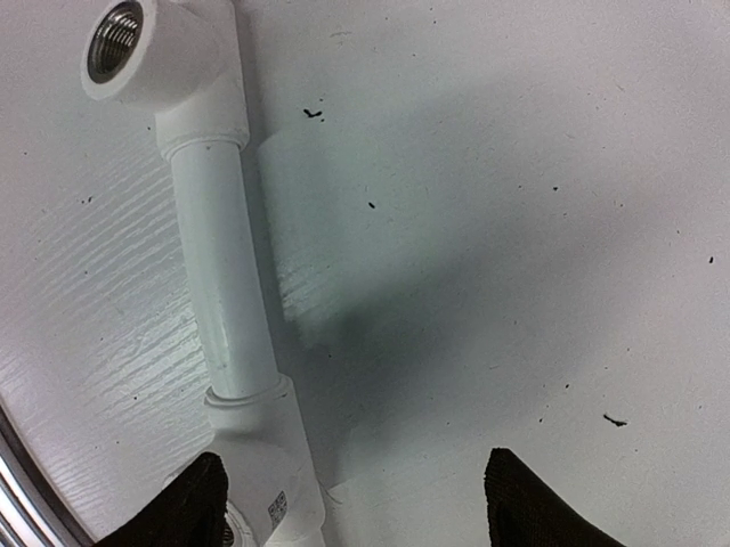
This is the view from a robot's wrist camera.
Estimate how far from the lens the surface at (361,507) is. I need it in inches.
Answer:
6 inches
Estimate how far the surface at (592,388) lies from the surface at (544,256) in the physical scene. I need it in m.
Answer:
0.07 metres
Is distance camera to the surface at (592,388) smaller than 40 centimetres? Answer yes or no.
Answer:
yes
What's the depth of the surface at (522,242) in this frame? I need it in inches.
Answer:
6 inches
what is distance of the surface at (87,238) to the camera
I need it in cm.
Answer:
14 centimetres
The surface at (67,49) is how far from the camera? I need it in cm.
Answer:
14 centimetres
